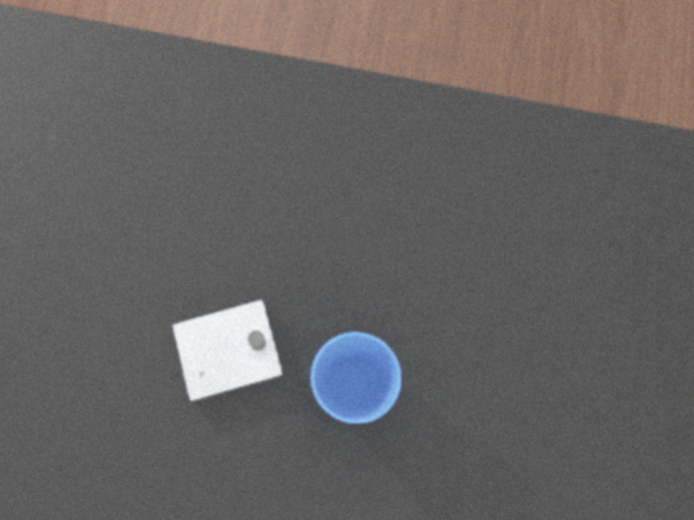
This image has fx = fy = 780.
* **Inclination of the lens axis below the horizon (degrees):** 74°
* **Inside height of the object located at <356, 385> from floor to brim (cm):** 4.4 cm
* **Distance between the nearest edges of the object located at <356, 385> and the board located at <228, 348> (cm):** 2.8 cm
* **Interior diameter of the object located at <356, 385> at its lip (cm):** 5.8 cm
